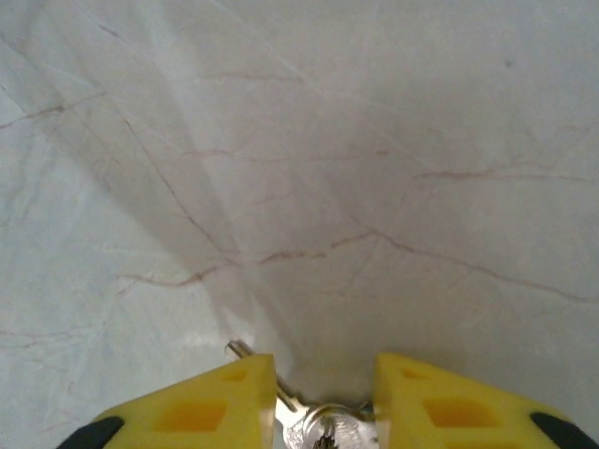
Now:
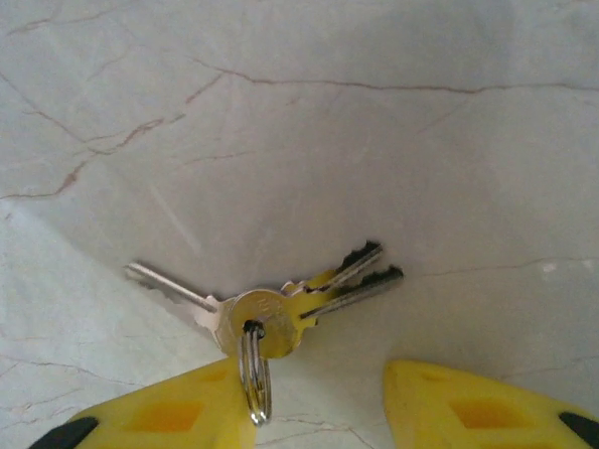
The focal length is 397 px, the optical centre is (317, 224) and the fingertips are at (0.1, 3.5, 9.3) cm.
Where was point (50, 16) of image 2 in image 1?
[229, 150]
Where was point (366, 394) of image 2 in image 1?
out of view
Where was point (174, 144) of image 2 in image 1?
[309, 275]
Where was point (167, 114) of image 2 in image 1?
[310, 250]
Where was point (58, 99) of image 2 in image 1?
[212, 212]
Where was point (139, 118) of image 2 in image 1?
[282, 246]
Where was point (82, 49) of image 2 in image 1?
[249, 182]
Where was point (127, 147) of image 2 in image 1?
[262, 266]
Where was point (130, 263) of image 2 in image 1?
[231, 342]
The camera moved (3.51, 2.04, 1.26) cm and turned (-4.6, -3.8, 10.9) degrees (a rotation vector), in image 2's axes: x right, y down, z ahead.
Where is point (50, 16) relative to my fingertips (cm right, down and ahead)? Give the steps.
Same point in image 1: (229, 150)
Lens distortion: small
With the camera's turn undone = (229, 150) rotated by (4.6, 3.8, -10.9) degrees = (240, 134)
Disparity in x = 240 − 50 = 190 px
Pixels from centre = 240 − 317 = -77 px
Depth = (focal length × move right − pixels from centre × move ahead) / disparity = (397 × 3.51 − (-77) × 1.26) / 190 = (1393.47 − (-97.02)) / 190 = 1490.49 / 190 = 7.8 cm
Right of the camera = (x − centre x) × depth / focal length = (50 − 317) × 7.8 / 397 = -5.2 cm
Down from the camera = (y − centre y) × depth / focal length = (16 − 224) × 7.8 / 397 = -4.1 cm
Offset = (right, down, depth) − fingertips = (-5.2, -4.1, 7.8) − (0.1, 3.5, 9.3) = (-5.3, -7.6, -1.5) cm
Between the fingers? no
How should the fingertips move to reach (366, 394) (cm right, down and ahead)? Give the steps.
Same point in image 1: out of view, so can't triangulate
Estimated depth ≈ 9.4 cm
Right of the camera = (x − centre x) × depth / focal length = (366 − 317) × 9.4 / 397 = 1.2 cm
Down from the camera = (y − centre y) × depth / focal length = (394 − 224) × 9.4 / 397 = 4.0 cm
Offset = (right, down, depth) − fingertips = (1.2, 4.0, 9.4) − (0.1, 3.5, 9.3) = (1.1, 0.5, 0.1) cm
Between the fingers? yes
